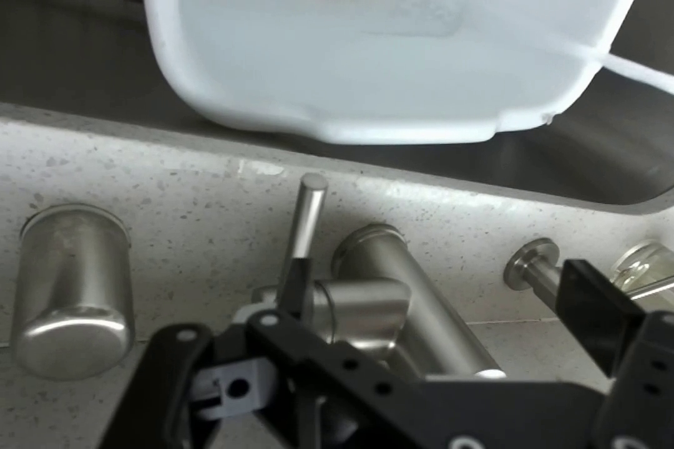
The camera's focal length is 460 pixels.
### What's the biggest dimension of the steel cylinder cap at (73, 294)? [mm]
78 mm or so.

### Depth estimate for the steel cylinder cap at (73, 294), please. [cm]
That's 17.6 cm.

